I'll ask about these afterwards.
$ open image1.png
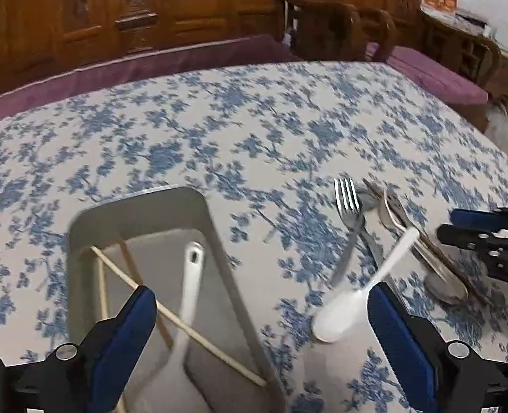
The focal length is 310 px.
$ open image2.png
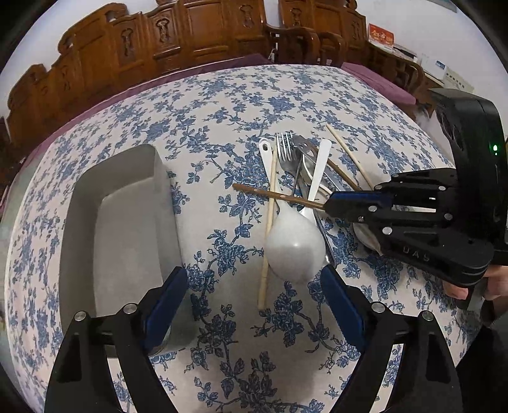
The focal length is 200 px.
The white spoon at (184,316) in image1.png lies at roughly 9.1 inches from the camera.
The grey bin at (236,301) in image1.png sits 9.6 inches from the camera.
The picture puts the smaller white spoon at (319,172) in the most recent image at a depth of 7.8 inches.
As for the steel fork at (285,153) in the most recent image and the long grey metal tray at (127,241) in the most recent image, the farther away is the steel fork.
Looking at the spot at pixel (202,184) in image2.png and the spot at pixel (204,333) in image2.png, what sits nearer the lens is the spot at pixel (204,333) in image2.png.
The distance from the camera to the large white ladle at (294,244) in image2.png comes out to 6.4 inches.
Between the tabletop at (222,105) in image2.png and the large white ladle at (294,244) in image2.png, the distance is 11.8 inches.
